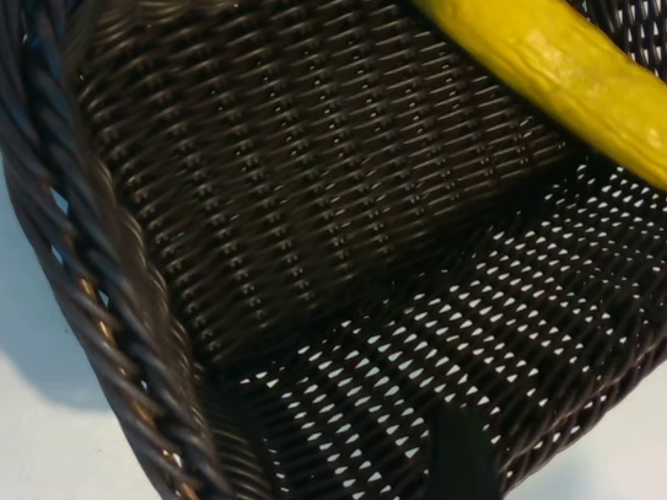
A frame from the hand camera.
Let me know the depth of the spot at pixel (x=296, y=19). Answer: 22.5 cm
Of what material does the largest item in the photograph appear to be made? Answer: It appears to be made of woven wicker or a synthetic imitation of it.
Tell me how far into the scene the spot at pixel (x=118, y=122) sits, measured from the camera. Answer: 20.0 cm
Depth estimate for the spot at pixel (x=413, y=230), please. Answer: 27.3 cm
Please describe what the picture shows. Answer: The picture shows a close view into a dark woven basket on a pale surface, with a long, curved yellow object resembling a banana partly visible at the upper right.
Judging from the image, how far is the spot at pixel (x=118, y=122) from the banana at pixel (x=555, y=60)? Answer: 17.0 cm
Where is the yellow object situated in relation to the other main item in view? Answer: The yellow object is in the dark basket.
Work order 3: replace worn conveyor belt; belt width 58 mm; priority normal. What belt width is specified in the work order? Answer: The work order specifies a belt width of 58 mm.
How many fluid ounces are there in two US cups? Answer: 16 US fluid ounces
